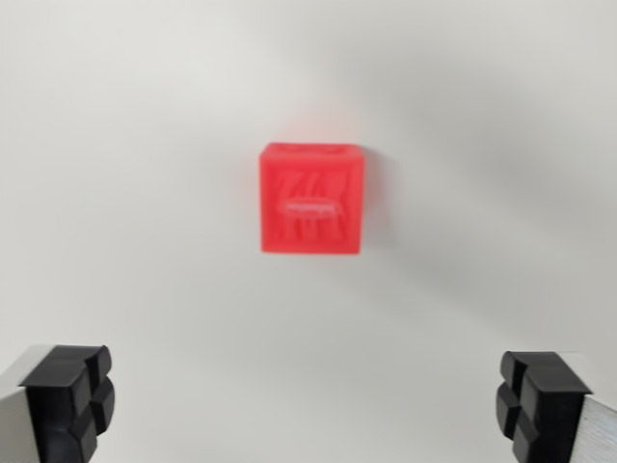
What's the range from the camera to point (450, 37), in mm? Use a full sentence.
In camera coordinates, point (450, 37) has a depth of 285 mm.
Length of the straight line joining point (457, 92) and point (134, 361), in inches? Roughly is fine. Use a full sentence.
A string stretched from point (457, 92) to point (134, 361) would measure 11 in.
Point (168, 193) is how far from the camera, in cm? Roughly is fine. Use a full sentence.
The range from the camera to point (168, 193) is 31 cm.
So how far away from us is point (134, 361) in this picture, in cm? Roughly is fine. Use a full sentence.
The camera sees point (134, 361) at a depth of 34 cm.
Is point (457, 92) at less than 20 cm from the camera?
no
